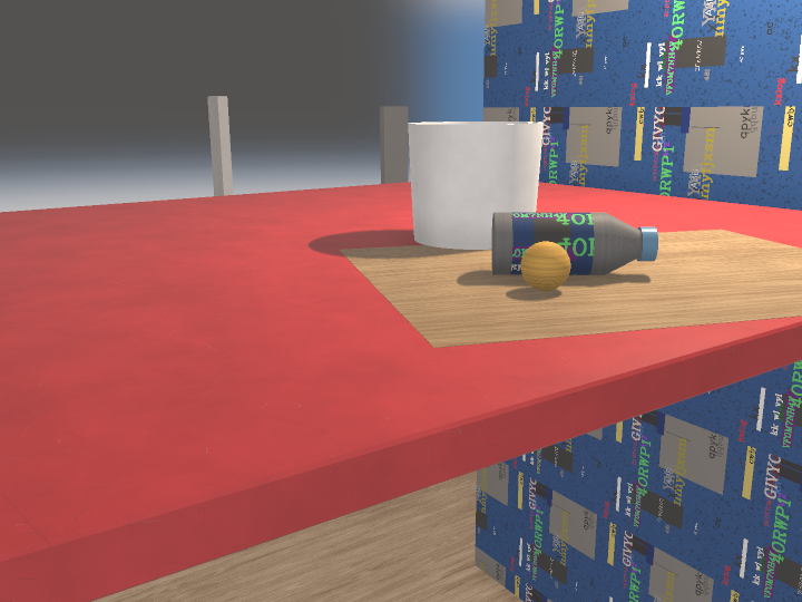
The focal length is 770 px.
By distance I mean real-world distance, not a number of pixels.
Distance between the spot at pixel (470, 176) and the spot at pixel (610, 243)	188 mm
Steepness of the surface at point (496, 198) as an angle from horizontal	87°
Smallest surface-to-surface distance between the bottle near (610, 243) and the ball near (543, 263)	13 mm
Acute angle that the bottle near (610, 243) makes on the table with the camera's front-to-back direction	86°
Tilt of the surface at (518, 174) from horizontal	87°
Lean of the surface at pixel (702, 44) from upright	0°
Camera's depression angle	14°
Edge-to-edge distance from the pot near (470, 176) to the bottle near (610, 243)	91 mm
